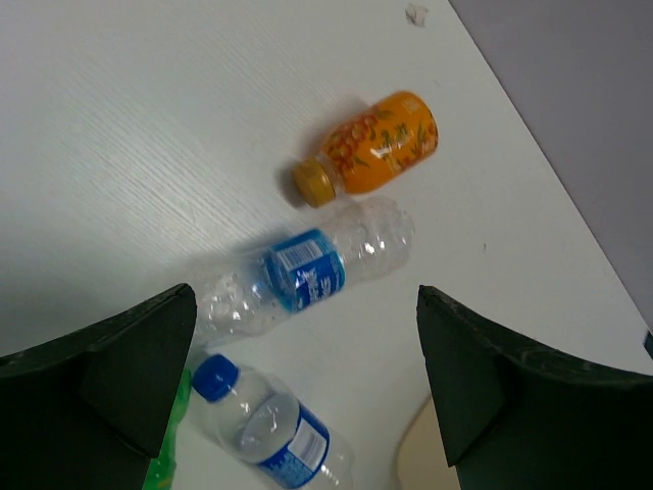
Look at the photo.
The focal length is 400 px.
- My fingers vs the crushed green bottle located at [161, 469]: how far apart, left to right in cm? No need to be exact. Digits only. Use signs: + is left.
= +9
- The orange bottle located at [380, 143] is to the right of the end effector, true?
= yes
